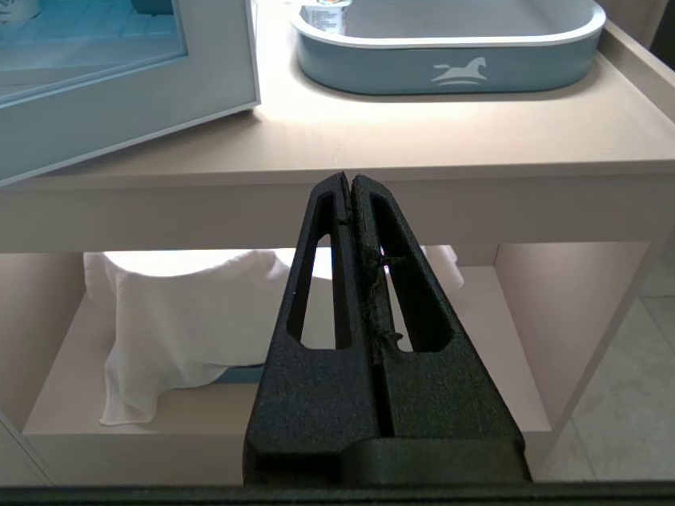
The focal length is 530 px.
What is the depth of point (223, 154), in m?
0.480
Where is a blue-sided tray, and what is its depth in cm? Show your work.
Location: (448, 62)
Edge pixels: (295, 27), (604, 18)
Apparent size = √((604 − 295)² + (27 − 18)²) = 309 px
True size ≈ 32.5 cm
Distance = focal length × true size / apparent size = 530 × 32.5 / 309 = 55.7 cm
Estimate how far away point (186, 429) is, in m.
0.802
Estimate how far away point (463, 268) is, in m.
1.023
